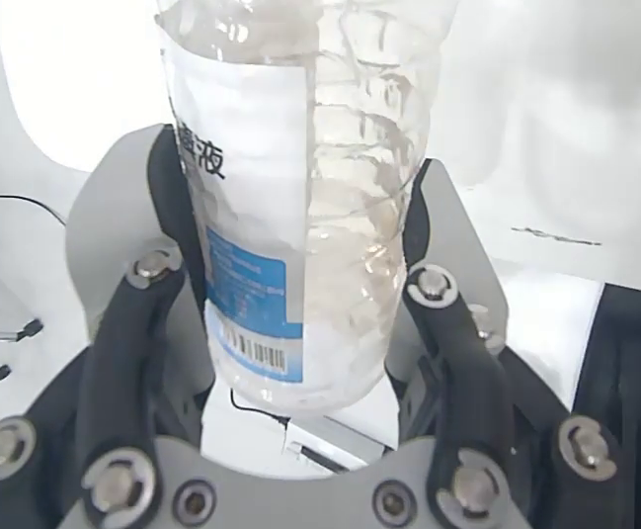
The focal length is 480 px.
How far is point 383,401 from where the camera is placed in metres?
1.195

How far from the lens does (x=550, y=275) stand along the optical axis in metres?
0.545

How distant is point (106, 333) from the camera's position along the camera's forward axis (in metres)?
0.079

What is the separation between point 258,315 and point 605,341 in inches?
24.41

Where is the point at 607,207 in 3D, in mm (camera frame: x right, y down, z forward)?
(122, -24, 202)

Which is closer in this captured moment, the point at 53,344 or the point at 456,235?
the point at 456,235

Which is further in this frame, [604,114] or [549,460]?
[604,114]

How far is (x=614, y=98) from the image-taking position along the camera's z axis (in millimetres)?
178

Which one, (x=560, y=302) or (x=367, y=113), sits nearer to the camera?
(x=367, y=113)

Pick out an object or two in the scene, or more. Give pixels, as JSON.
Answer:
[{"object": "clear plastic bottle", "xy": [303, 40]}]

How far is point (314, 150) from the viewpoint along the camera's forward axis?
0.087 metres

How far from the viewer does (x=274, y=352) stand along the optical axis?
0.409 feet

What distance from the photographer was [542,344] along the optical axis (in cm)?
56.3

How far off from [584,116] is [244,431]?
4.667 ft

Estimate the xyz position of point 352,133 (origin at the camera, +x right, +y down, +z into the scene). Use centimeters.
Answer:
(0.6, -2.4, 8.7)

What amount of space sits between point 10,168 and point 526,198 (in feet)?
4.996

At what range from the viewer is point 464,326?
8.4 centimetres

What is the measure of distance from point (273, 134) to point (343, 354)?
0.067 m
